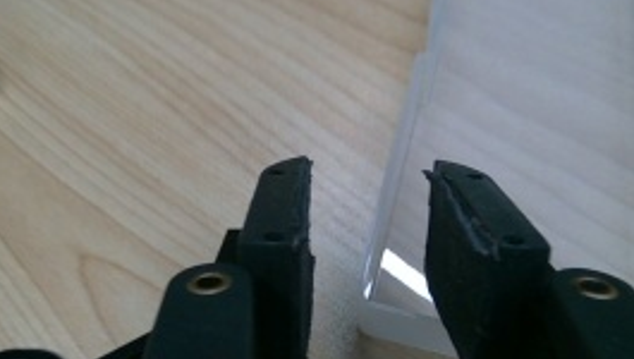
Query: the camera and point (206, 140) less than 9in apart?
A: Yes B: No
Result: A
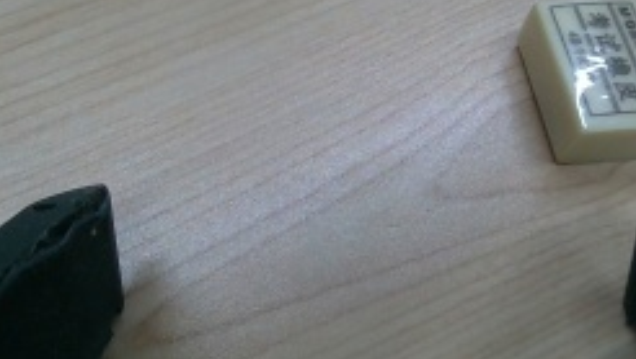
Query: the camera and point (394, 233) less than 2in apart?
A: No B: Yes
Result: A
